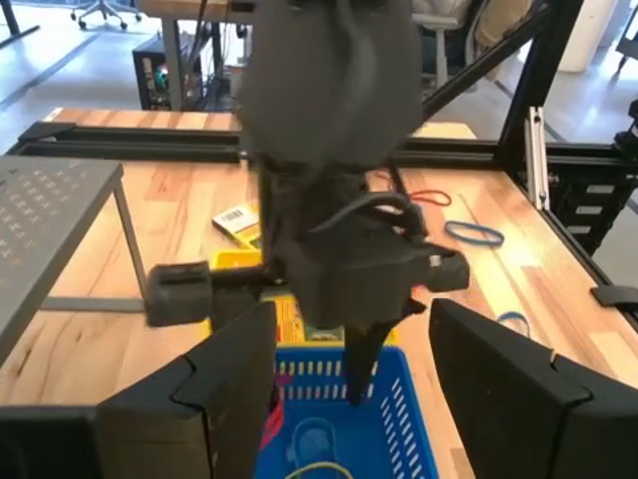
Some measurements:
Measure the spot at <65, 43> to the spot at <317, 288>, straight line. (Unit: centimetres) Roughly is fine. 453 centimeters
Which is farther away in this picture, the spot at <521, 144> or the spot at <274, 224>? the spot at <521, 144>
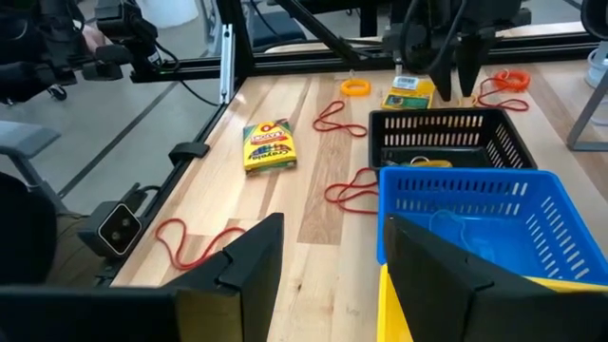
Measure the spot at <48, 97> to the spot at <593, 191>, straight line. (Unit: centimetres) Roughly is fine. 383 centimeters
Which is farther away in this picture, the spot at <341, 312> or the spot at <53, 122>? the spot at <53, 122>
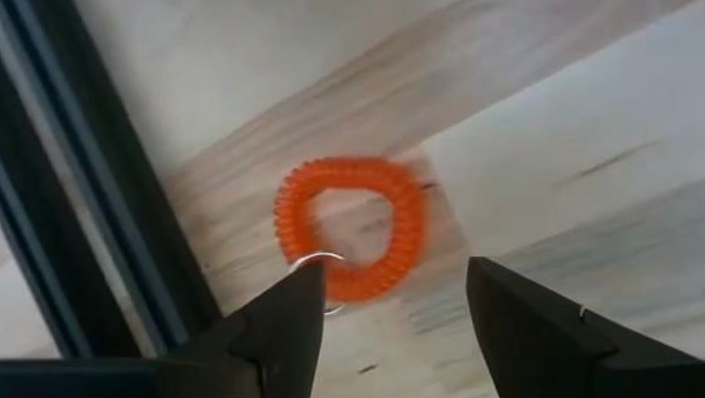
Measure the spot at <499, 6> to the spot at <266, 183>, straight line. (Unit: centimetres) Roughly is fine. 10 centimeters
